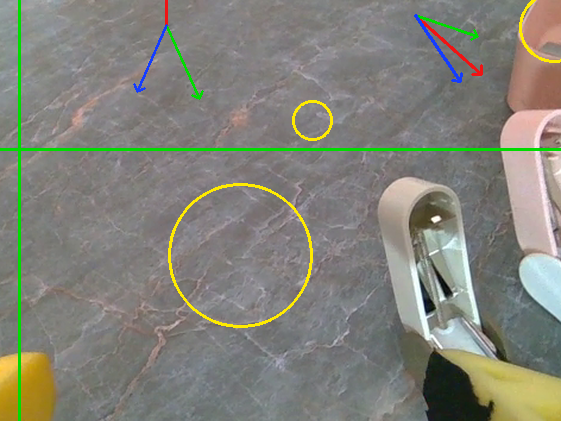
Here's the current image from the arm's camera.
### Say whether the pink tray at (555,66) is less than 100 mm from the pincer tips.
No

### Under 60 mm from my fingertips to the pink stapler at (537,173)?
No

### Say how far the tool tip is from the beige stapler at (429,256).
About 92 mm

